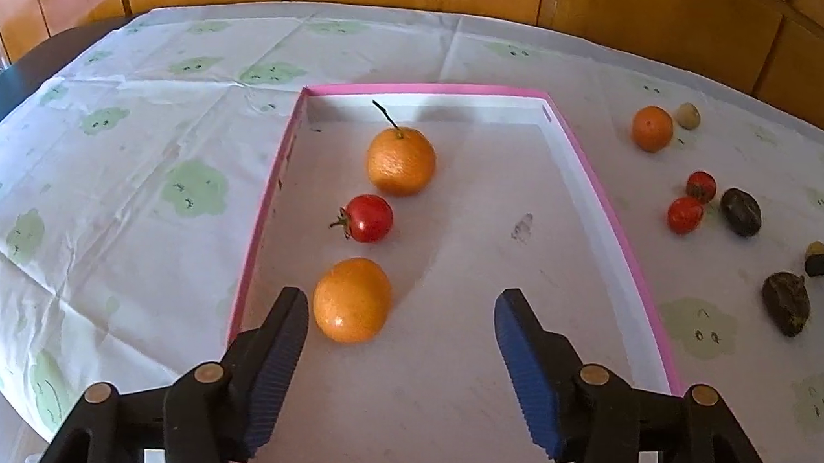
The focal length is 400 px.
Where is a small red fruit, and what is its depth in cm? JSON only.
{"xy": [699, 184], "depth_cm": 24.3}
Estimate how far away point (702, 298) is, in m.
0.190
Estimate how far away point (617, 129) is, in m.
0.310
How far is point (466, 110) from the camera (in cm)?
29.1
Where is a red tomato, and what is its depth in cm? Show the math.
Pixel: (365, 219)
Opposite edges: (351, 238), (381, 197)
Size in the image = √((381 − 351)² + (238 − 197)²) = 51 px
Physical size ≈ 2.6 cm
Distance from the camera = focal length × physical size / size in the image = 400 × 2.6 / 51 = 20.4 cm
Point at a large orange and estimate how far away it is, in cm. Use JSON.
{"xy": [354, 292], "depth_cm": 15.8}
